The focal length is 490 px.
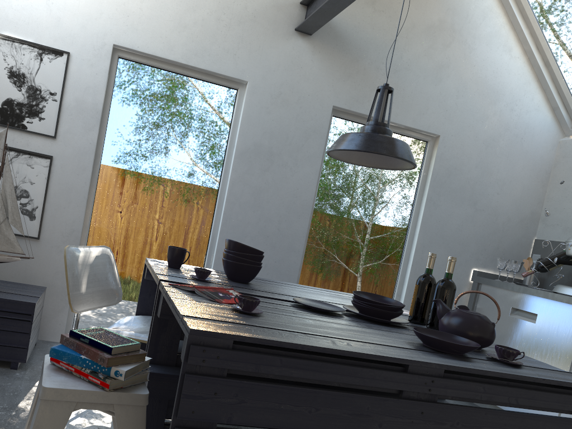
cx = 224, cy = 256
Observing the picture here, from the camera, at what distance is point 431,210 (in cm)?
408

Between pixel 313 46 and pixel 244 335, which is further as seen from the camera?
pixel 313 46

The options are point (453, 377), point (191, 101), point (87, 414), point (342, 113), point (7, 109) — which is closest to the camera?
point (453, 377)

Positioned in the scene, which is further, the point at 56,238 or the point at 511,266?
the point at 511,266

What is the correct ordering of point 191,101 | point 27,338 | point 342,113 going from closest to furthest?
point 27,338 → point 191,101 → point 342,113

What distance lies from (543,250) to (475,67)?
167 cm

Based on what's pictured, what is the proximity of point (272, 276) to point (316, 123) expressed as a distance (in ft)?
4.02

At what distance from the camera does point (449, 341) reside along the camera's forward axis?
6.04ft

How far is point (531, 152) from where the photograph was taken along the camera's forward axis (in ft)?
13.9

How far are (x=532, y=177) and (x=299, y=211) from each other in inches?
86.0

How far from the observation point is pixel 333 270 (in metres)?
4.02

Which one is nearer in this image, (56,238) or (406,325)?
(406,325)

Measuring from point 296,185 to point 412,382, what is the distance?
248 centimetres

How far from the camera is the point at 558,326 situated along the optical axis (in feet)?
11.2

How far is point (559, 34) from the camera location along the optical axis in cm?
387

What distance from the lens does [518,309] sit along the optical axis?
3815mm

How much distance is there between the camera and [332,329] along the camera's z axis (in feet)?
5.68

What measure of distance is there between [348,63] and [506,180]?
5.72ft

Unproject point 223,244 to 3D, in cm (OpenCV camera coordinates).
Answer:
(-1, -9, 370)

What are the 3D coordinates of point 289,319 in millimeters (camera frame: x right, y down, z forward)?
(230, 229, 1778)

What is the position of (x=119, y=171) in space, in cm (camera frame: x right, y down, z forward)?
(-76, -61, 355)

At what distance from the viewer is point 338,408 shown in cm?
143

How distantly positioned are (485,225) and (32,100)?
373 centimetres
